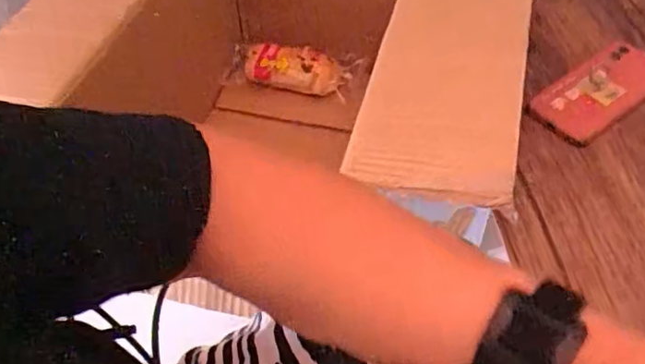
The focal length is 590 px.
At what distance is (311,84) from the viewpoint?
0.844 m

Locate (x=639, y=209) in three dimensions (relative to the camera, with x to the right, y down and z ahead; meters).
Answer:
(0.293, 0.024, 0.554)

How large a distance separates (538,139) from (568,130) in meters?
0.037

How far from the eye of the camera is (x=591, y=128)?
61.2cm

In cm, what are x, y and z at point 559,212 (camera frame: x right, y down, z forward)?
(22.4, 2.8, 56.7)

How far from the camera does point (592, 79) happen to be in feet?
2.091

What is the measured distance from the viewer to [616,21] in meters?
0.711

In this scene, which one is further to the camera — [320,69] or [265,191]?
[320,69]

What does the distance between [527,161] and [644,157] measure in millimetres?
114

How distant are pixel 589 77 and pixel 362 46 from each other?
0.329 meters

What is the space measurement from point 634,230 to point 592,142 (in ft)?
0.341

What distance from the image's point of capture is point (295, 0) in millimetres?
851

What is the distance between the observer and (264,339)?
1.411ft

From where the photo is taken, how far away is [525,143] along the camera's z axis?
606 mm

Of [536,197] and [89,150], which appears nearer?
[89,150]

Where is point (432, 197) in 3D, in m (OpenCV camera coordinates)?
(0.085, 0.011, 0.462)

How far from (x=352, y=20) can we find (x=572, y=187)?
0.413 meters

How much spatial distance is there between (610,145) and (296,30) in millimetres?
478

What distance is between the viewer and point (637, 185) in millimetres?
569

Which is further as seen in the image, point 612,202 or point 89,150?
point 612,202

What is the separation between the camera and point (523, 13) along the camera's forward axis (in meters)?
0.554

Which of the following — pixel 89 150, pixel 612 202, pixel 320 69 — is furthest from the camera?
pixel 320 69

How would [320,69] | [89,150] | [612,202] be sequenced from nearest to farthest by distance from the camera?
[89,150] < [612,202] < [320,69]
